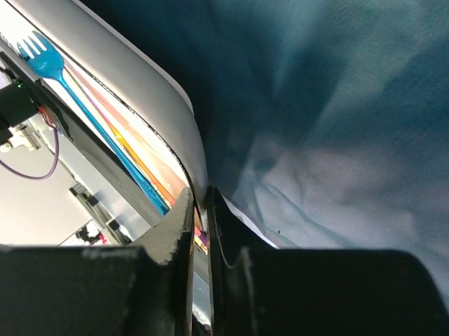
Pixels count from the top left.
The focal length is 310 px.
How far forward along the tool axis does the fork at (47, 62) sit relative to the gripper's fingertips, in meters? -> 0.110m
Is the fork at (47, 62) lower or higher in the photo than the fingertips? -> higher
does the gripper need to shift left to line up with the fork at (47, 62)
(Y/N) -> Y
